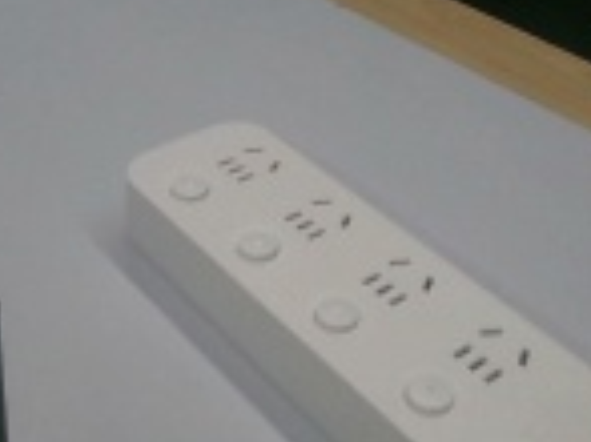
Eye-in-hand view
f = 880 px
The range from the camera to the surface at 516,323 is 291 mm.
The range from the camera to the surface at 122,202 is 374 mm.
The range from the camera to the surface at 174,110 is 437 mm.
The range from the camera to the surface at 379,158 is 417 mm.
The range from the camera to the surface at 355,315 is 286 mm.
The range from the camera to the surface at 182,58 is 479 mm.
